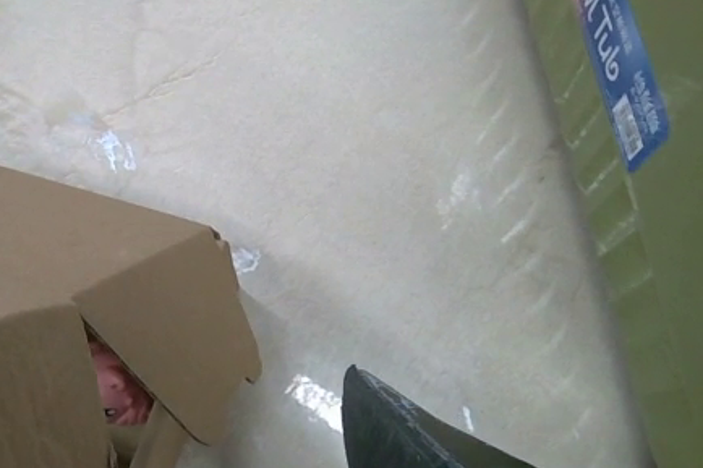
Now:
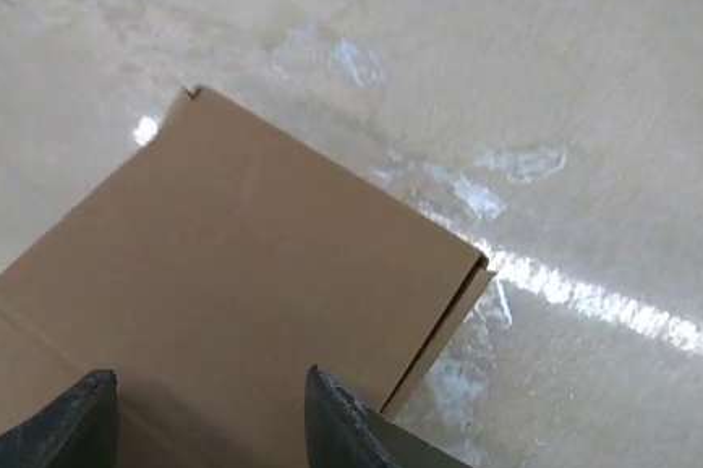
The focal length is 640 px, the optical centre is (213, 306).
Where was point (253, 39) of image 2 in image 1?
[40, 114]
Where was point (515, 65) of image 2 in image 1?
[235, 181]
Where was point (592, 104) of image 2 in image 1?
[285, 223]
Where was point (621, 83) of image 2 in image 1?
[310, 212]
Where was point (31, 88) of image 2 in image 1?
out of view
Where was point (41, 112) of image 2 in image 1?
out of view
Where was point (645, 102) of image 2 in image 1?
[325, 231]
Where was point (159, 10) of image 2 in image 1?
out of view
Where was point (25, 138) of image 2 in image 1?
out of view
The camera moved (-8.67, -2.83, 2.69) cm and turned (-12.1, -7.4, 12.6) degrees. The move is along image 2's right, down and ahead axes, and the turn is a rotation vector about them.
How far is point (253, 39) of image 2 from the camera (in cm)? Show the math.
Match in image 1: (40, 114)
Lens distortion: small
Corrected for the turn = (40, 114) rotated by (12.1, 7.4, -12.6) degrees = (61, 2)
Parallax in x = 61 - 253 = -192 px
Pixels from centre = 61 - 213 = -152 px
Depth = (focal length · move right - pixels from centre · move ahead) / parallax = (640 · (-8.67) - (-152) · 2.69) / (-192) = (-5548.8 - (-408.88)) / (-192) = -5139.92 / (-192) = 26.8 cm
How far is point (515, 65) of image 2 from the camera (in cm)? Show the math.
Match in image 1: (235, 181)
Lens distortion: small
Corrected for the turn = (235, 181) rotated by (12.1, 7.4, -12.6) degrees = (277, 20)
Parallax in x = 277 - 515 = -238 px
Pixels from centre = 277 - 213 = 64 px
Depth = (focal length · move right - pixels from centre · move ahead) / parallax = (640 · (-8.67) - 64 · 2.69) / (-238) = (-5548.8 - 172.16) / (-238) = -5720.96 / (-238) = 24.0 cm
